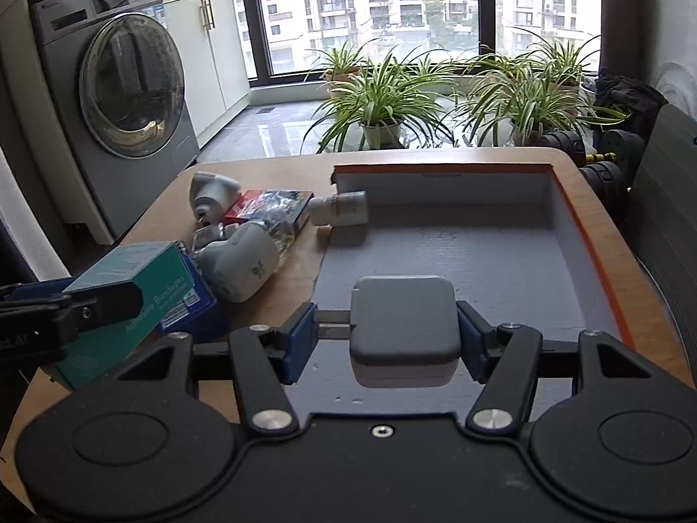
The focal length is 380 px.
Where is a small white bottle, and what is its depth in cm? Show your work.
Location: (342, 210)
Endpoints: (307, 213), (367, 207)
Apparent size = sqrt((367 - 307)**2 + (213 - 207)**2) = 60 px
Actual size ~ 5.8 cm
Depth = focal length * actual size / apparent size = 380 * 5.8 / 60 = 36.7 cm
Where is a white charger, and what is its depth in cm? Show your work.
Location: (403, 329)
Endpoints: (349, 332), (460, 331)
Apparent size = sqrt((460 - 349)**2 + (332 - 331)**2) = 111 px
Actual size ~ 3.4 cm
Depth = focal length * actual size / apparent size = 380 * 3.4 / 111 = 11.6 cm
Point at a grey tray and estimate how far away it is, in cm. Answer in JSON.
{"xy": [481, 265], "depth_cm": 30.9}
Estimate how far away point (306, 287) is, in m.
0.31
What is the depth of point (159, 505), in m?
0.03
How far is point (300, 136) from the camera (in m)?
1.50
